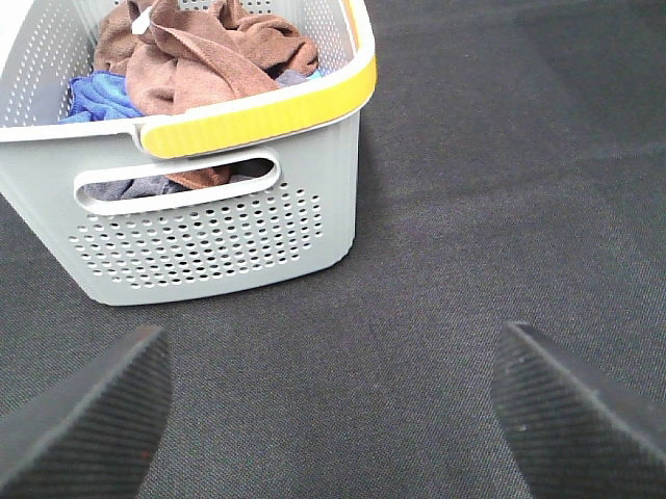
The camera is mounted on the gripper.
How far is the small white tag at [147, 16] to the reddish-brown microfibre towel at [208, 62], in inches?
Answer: 3 inches.
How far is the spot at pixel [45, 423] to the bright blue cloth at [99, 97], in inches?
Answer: 18 inches.
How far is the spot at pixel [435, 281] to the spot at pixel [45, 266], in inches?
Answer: 13 inches.
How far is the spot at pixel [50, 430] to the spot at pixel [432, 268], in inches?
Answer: 14 inches.
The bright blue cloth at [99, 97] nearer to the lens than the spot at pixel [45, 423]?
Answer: Nope.
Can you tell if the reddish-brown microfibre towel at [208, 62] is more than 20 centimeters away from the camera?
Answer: Yep.
